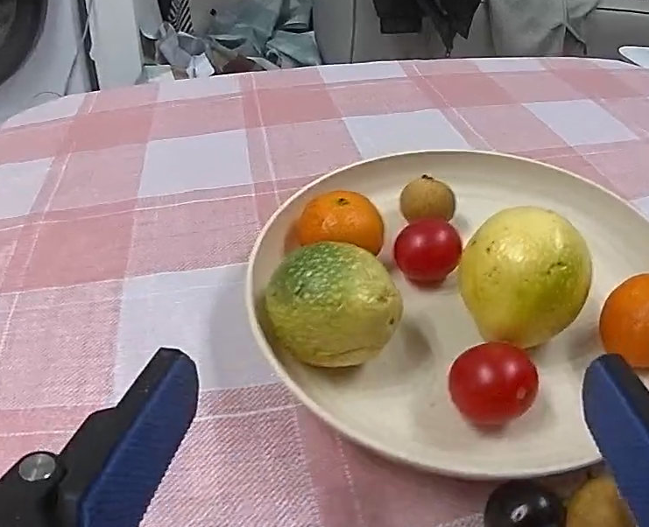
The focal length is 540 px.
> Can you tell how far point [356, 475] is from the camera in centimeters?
17.8 centimeters
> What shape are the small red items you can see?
Round, slightly oval.
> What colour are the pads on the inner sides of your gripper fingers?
Dark blue.
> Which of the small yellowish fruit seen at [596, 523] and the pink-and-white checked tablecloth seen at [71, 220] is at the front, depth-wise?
the small yellowish fruit
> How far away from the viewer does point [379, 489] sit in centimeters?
17.3 centimeters
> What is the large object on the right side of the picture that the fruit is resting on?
It is a cream-coloured plate.
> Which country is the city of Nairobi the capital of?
Kenya.
